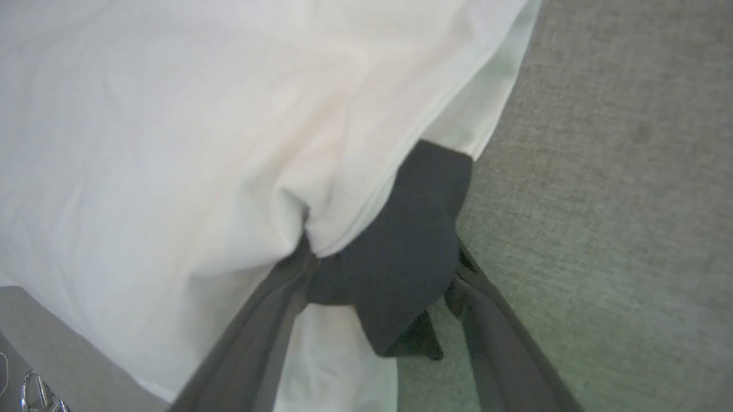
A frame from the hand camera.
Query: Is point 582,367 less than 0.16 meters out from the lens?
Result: yes
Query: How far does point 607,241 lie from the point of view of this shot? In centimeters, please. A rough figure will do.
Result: 7 centimeters
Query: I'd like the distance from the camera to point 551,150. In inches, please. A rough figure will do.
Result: 3 inches
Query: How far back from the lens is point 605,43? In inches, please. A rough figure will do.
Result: 3 inches
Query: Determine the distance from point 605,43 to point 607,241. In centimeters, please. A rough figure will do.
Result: 5 centimeters
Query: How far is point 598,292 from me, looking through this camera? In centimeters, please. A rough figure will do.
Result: 7 centimeters
